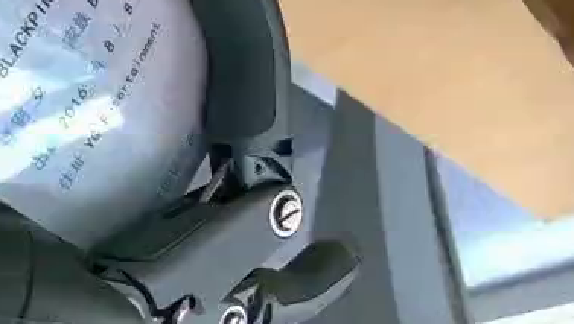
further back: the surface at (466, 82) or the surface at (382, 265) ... the surface at (382, 265)
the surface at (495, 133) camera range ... 40.3cm
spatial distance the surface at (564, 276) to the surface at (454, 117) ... 315.4cm
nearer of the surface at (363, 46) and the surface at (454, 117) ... the surface at (363, 46)
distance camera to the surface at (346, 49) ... 31.5cm
